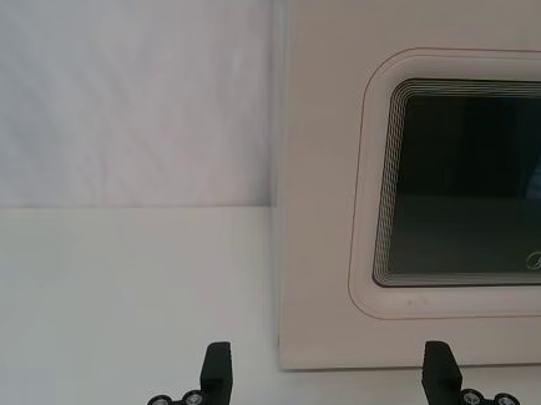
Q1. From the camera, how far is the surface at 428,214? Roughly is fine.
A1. 276 millimetres

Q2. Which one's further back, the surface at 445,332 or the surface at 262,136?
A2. the surface at 262,136

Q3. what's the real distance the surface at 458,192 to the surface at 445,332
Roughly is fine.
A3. 93 millimetres

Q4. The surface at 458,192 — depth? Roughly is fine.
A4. 271 millimetres

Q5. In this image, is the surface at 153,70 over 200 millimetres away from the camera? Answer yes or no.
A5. yes

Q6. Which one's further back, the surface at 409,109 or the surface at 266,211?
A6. the surface at 266,211

